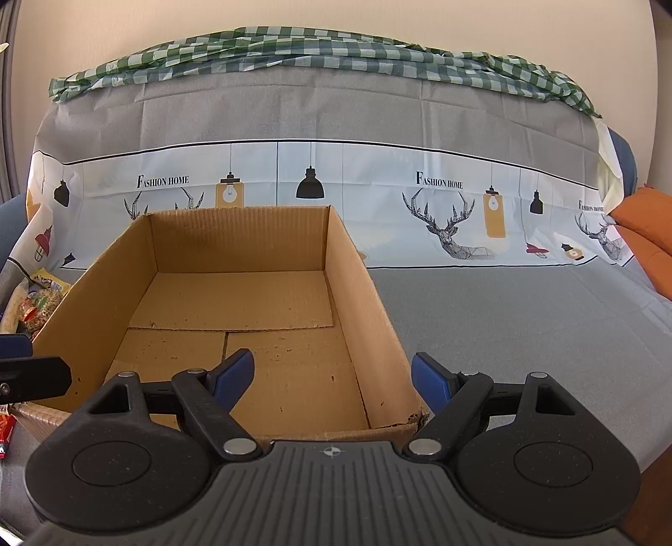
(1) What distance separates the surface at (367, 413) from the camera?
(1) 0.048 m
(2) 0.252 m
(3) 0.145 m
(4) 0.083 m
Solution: 2
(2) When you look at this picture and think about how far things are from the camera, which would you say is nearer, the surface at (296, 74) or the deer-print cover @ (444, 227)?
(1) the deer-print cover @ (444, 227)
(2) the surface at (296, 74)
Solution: 2
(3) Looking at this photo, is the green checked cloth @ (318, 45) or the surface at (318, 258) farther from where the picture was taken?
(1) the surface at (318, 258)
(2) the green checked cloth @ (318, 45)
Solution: 2
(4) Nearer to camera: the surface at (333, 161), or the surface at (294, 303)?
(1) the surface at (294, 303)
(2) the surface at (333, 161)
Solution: 1
